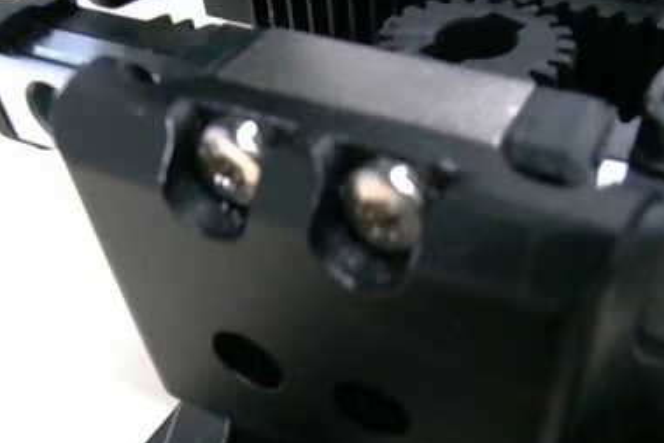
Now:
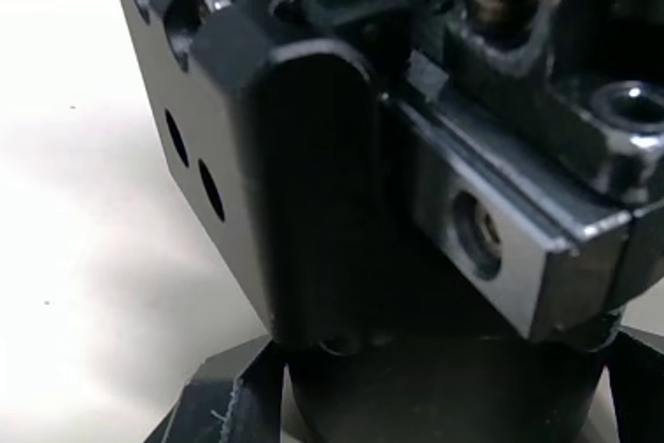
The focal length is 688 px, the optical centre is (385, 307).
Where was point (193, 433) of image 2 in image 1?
on the gripper
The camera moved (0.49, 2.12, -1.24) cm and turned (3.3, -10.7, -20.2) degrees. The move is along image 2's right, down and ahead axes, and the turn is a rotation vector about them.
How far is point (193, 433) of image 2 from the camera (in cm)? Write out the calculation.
Match in image 1: it moves with the camera, so can't triangulate
Depth ≈ 6.7 cm
